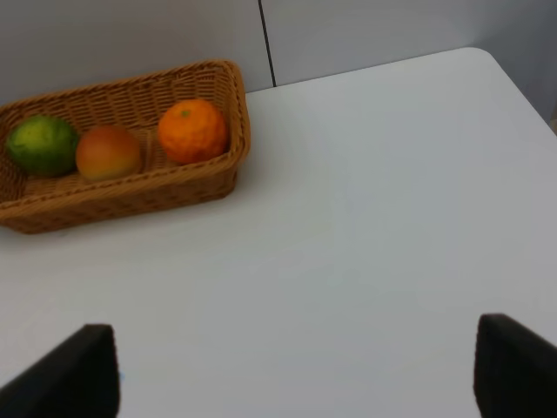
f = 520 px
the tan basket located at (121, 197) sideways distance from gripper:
15.1 cm left
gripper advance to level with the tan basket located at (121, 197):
36.9 cm
